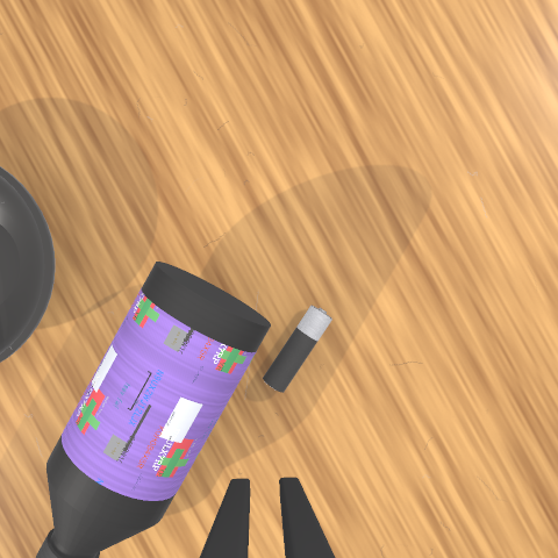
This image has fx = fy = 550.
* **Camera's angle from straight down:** 2 deg
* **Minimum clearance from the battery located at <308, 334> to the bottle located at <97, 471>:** 17 mm
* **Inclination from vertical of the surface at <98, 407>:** 55 deg
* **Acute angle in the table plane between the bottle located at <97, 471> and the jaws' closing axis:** 59 deg
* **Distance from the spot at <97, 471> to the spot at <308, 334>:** 127 mm
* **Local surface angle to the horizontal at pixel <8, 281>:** 0 deg
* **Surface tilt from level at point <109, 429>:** 15 deg
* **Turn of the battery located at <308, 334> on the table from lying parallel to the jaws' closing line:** 55 deg
